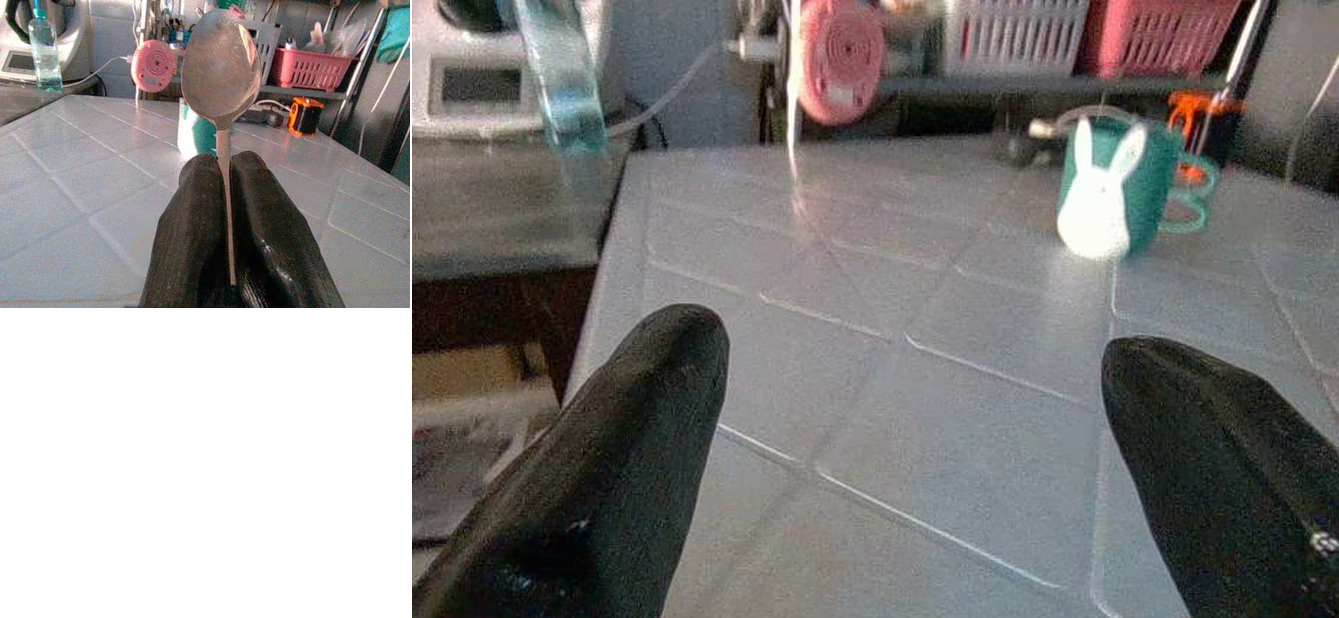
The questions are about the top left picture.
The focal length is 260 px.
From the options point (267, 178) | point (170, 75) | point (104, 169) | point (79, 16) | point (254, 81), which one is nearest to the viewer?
point (267, 178)

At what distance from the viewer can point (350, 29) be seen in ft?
2.955

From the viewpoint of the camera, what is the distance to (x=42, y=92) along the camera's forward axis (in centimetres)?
81.3

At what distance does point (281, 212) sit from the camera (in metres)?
0.065

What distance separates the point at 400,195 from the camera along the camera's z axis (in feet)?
1.396

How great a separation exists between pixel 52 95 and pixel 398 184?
0.918 metres

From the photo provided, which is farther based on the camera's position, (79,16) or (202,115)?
(79,16)

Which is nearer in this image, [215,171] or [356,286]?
[215,171]

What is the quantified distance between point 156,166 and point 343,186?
31.3cm

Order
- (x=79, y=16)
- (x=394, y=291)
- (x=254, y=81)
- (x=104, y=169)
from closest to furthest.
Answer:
(x=254, y=81) → (x=394, y=291) → (x=104, y=169) → (x=79, y=16)

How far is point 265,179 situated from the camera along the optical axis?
0.075m

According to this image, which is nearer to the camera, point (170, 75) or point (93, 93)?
point (170, 75)

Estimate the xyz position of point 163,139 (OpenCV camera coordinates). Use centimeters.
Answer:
(-8.5, -2.2, 53.3)

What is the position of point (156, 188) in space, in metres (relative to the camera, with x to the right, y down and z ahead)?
(-0.065, 0.052, 0.353)

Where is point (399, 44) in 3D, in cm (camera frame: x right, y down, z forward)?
(57.7, -31.2, 76.3)

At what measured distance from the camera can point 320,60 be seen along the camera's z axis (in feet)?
2.844

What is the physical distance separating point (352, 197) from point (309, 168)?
0.100 meters

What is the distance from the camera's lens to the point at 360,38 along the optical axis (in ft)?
2.893

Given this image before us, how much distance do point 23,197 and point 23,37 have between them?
0.809 metres

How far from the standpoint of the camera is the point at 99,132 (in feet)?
1.769

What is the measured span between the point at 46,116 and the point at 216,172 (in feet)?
2.137

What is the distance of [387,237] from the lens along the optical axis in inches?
12.31

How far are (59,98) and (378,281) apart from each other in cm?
85.0
